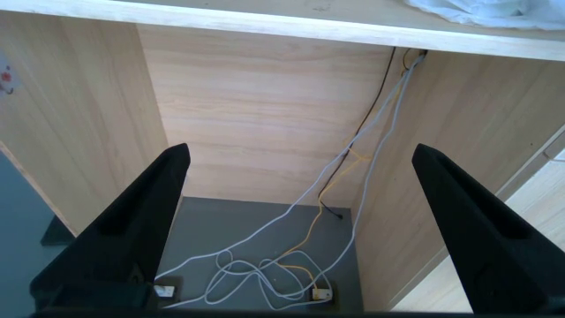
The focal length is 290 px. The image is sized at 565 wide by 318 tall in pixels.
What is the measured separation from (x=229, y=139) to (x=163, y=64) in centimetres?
31.3

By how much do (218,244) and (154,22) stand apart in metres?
0.98

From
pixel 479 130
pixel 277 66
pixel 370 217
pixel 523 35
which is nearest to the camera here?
pixel 523 35

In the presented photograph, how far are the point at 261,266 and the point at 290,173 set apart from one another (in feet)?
1.17

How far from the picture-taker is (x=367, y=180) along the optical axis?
1069 millimetres

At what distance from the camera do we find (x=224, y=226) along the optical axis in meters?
1.18

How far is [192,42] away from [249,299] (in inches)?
32.71

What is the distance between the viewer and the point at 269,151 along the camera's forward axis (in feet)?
3.47

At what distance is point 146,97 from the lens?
0.84 meters

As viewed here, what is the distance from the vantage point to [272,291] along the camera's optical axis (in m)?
1.04

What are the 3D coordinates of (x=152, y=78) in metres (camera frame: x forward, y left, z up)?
(0.860, 0.383, 0.260)

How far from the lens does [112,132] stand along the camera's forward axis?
0.69 metres

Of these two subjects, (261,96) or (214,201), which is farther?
(214,201)

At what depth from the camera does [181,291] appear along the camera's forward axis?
1.03 m

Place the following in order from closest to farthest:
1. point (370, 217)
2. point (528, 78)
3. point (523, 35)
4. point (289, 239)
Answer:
point (523, 35) < point (528, 78) < point (370, 217) < point (289, 239)

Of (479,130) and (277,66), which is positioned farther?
(277,66)

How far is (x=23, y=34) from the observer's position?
1.460ft

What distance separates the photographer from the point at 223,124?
0.97m

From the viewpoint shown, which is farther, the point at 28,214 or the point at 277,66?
the point at 28,214

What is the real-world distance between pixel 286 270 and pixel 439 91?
2.524ft

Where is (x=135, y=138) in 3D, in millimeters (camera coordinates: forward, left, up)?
(804, 404, 79)

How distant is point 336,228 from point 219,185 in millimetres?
504

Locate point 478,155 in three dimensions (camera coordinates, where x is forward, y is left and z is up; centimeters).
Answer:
(53.3, -35.0, 2.2)
